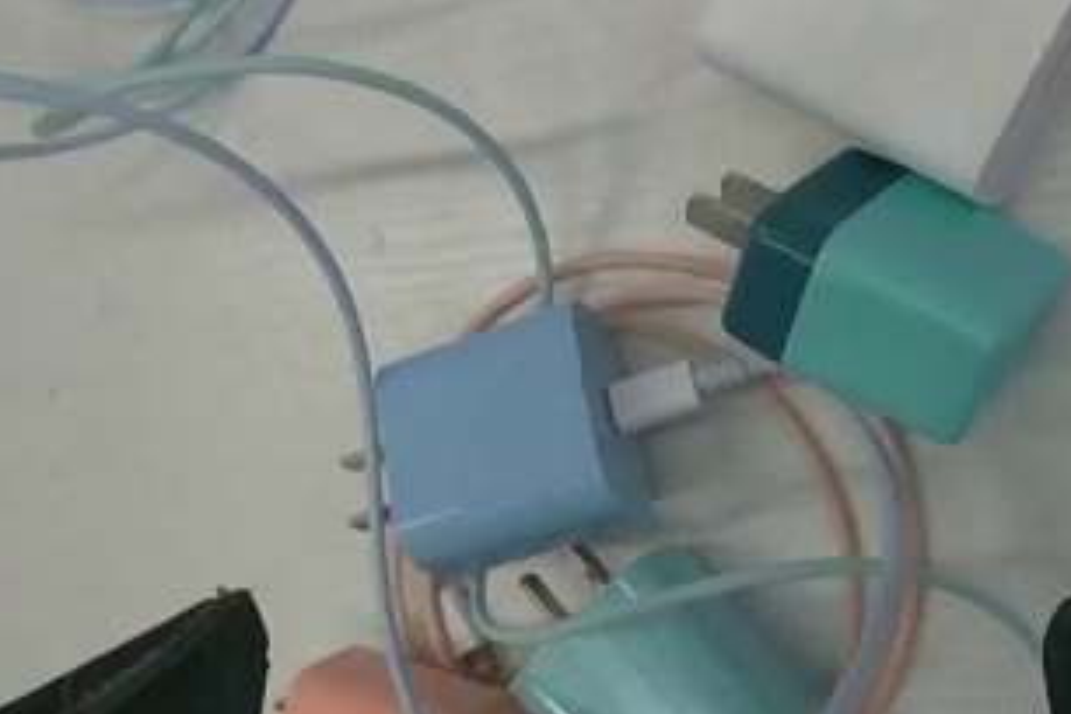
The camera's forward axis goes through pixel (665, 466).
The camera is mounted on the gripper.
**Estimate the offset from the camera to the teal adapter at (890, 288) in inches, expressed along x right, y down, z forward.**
(1.4, -1.1, 8.4)

